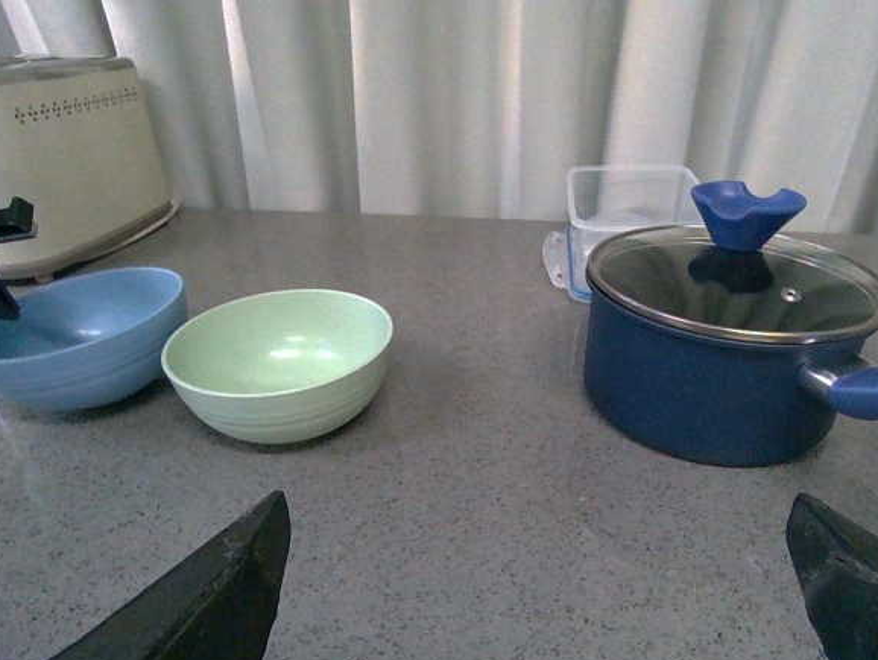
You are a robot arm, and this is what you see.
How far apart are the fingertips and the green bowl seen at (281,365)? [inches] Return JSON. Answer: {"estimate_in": 14.0}
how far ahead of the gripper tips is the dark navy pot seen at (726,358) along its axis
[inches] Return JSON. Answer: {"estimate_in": 7.7}
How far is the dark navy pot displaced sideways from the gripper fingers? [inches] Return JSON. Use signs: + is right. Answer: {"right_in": 4.7}
